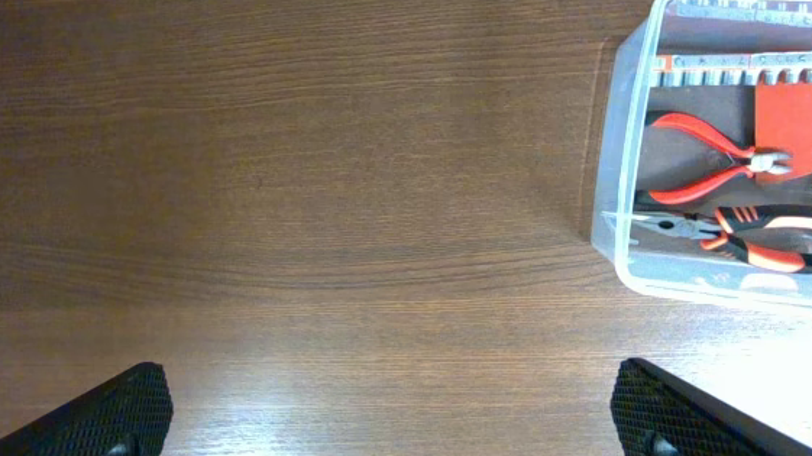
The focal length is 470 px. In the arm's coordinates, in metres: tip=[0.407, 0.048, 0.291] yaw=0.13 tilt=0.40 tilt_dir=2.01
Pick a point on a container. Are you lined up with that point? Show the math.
Container: pixel (720, 15)
Going straight down, the gripper lands at: (440, 235)
Offset right in the picture: about 0.178 m
Offset up in the picture: about 0.153 m
Picture right, in the arm's axes = (cos(yaw), sin(yaw)) = (cos(0.13), sin(0.13)) = (0.992, 0.130)
Picture up, in the arm's axes = (-sin(yaw), cos(yaw)) = (-0.130, 0.992)
Move = offset right * picture right + offset up * picture up = 0.178 * (0.992, 0.130) + 0.153 * (-0.130, 0.992) = (0.157, 0.175) m
Goal = tip + move = (0.407, 0.048) + (0.157, 0.175) = (0.564, 0.223) m
Length of the move = sqrt(0.157^2 + 0.175^2) = 0.235 m
Lined up (within 0.02 m)? 0.235 >= 0.02, so no
